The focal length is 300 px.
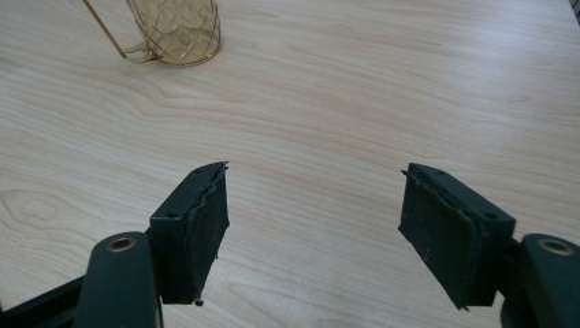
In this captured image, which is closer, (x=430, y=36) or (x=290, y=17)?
(x=430, y=36)

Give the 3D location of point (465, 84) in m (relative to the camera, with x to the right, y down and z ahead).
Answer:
(0.155, -0.070, 0.259)

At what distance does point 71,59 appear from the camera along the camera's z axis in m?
0.284

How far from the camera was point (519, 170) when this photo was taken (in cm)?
20.3

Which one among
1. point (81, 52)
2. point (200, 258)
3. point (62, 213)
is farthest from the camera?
point (81, 52)

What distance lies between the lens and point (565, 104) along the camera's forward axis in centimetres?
24.3

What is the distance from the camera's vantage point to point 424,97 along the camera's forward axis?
248mm

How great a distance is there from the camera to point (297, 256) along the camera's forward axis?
0.550 ft

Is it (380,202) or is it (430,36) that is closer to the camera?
(380,202)

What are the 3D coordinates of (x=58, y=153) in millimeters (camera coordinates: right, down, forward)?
(-167, -7, 213)

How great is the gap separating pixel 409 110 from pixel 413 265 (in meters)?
0.128

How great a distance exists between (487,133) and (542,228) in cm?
7.8

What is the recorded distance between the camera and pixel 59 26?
0.320 m

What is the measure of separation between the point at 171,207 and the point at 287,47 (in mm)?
257

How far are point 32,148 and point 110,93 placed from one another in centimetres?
7.0

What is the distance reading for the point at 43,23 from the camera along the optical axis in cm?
32.4

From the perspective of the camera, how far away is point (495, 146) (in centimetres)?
21.6

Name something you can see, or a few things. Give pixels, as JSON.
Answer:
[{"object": "amber patterned glass cup", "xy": [179, 32]}]
